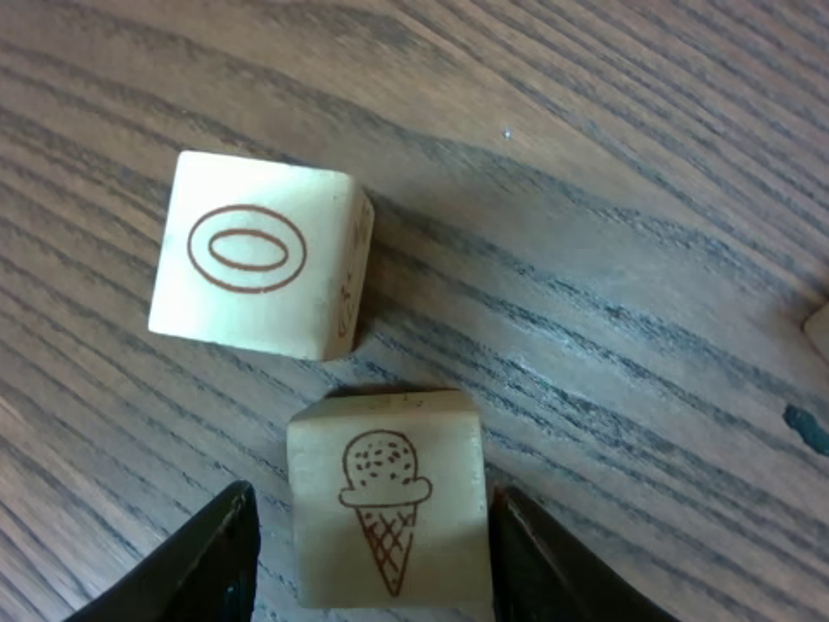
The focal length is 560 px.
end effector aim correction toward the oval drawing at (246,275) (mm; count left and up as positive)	19, 39
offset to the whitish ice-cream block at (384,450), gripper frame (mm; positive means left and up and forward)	-2, 17, -4
